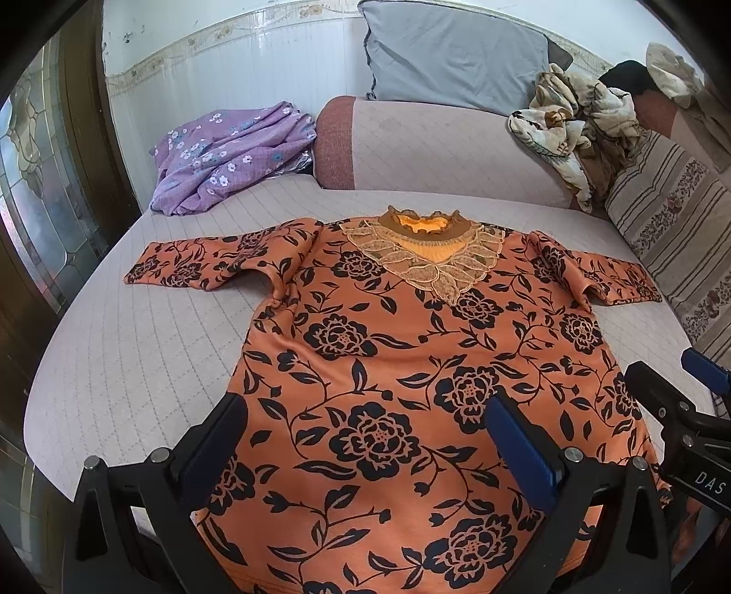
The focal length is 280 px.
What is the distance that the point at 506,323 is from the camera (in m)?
0.319

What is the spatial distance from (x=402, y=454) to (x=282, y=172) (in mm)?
674

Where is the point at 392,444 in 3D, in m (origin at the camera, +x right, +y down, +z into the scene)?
(0.024, 0.113, 0.222)

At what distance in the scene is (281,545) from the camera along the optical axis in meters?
0.157

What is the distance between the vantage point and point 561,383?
0.840ft

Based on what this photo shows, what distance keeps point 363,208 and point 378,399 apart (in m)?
0.407

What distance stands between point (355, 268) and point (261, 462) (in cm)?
27.4

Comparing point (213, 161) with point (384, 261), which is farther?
point (213, 161)

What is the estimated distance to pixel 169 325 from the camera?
0.318 m

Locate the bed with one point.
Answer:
(114,366)

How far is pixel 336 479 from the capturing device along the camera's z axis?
20.1cm

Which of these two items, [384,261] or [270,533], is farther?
[384,261]

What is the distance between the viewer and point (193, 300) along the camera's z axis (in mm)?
351

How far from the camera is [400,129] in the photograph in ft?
1.835

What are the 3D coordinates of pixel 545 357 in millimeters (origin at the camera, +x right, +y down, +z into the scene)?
(212, 52, 279)

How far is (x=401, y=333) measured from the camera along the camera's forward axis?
31.0cm

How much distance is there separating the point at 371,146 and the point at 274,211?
274 millimetres

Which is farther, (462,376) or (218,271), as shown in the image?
(218,271)
